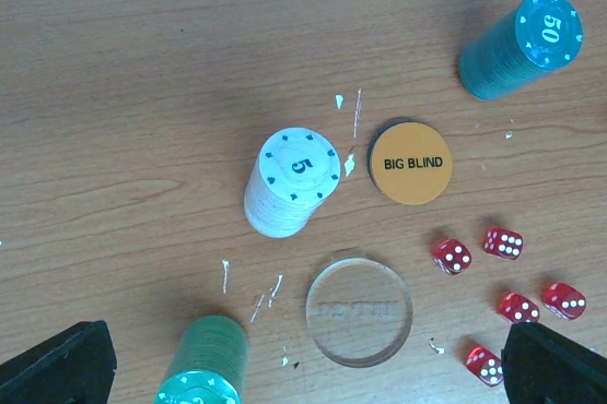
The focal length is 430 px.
<question>If someone named the wrong side of the orange Big Blind disc for the red die at (563,298) from the camera's view, which side would a correction say: left or right?</question>
<answer>Right</answer>
<question>Suppose each object is pasted where the other one was. Is the orange Big Blind disc now to the left or right of the red die at (563,298)?</question>
<answer>Right</answer>
<question>If this photo were rotated 180 degrees, which would then sit nearer the top edge, the orange Big Blind disc or the red die at (563,298)?</question>
<answer>The red die</answer>
